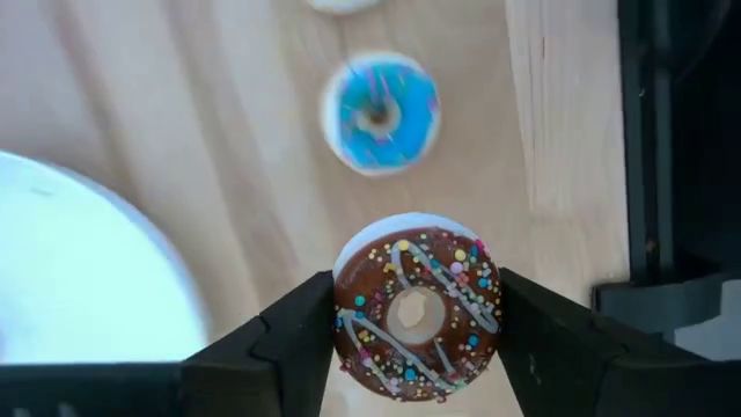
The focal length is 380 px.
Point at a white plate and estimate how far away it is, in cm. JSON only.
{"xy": [101, 306], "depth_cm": 19.2}
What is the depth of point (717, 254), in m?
0.179
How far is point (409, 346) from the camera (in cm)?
9.2
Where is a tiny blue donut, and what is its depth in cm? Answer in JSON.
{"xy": [382, 100], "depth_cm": 14.8}
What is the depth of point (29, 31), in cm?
15.9
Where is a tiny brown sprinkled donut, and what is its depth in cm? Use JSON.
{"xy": [418, 287], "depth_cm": 8.9}
